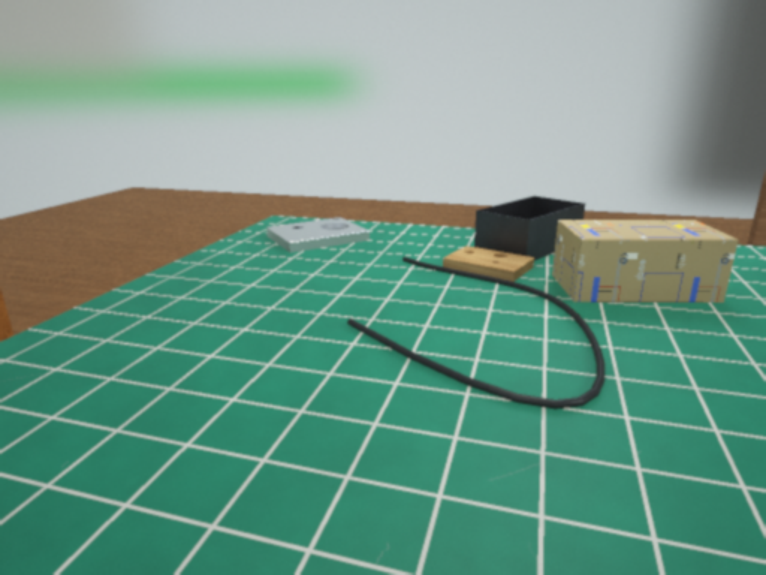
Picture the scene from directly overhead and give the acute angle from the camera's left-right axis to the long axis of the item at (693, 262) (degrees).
2 deg
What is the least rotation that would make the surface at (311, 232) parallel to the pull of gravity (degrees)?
88 deg
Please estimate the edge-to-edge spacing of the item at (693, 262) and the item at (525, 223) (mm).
44 mm
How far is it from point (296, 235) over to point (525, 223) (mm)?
292 mm
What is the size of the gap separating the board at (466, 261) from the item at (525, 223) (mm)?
6 mm
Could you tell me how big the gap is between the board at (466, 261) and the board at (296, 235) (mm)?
141 mm
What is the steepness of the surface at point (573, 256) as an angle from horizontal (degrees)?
89 deg
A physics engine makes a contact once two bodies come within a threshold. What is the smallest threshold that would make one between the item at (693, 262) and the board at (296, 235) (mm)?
254 mm
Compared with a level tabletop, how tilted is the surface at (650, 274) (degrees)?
90 deg
